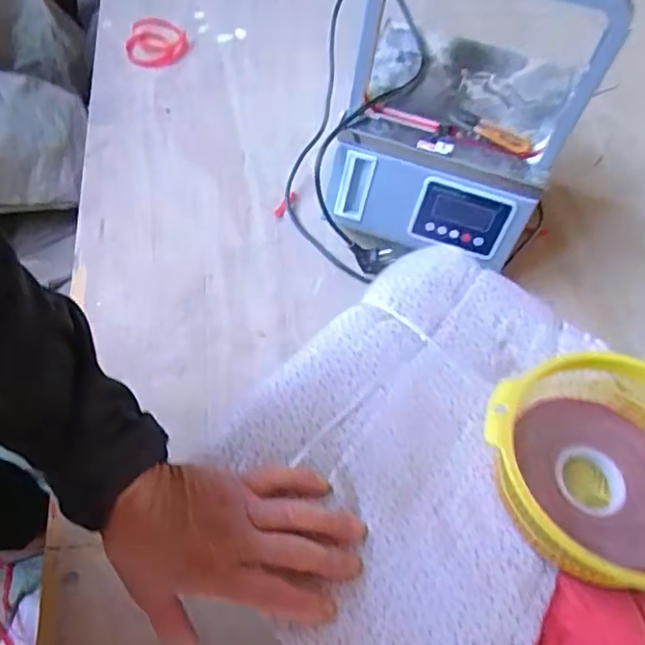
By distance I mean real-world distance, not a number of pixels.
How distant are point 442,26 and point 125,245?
910 millimetres

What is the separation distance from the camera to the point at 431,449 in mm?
405

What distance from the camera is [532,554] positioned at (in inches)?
14.41

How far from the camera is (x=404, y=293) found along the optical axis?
47.9cm

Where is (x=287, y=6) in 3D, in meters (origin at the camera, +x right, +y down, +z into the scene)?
(-0.078, -0.657, 1.297)

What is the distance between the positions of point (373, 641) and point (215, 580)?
4.10 inches

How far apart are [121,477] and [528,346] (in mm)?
325

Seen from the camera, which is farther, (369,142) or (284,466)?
(369,142)

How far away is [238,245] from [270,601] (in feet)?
2.00

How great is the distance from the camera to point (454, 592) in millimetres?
346

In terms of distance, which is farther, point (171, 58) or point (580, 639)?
point (171, 58)

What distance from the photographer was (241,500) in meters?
0.34

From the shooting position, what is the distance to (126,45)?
1060 mm

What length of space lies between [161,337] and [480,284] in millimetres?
430

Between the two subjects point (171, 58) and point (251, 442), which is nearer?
point (251, 442)

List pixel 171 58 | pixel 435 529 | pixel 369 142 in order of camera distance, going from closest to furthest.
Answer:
pixel 435 529 → pixel 369 142 → pixel 171 58

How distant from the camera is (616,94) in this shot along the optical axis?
3.598 ft

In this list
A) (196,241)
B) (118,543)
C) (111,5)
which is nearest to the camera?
(118,543)

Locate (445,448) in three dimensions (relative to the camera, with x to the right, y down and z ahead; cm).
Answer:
(8.7, 9.1, 40.8)

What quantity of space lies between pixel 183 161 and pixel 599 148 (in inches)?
26.71

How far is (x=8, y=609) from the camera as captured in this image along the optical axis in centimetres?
95.3

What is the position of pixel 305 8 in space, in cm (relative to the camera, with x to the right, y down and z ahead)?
(-3.9, -63.5, 126.3)

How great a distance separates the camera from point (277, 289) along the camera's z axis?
0.82 metres
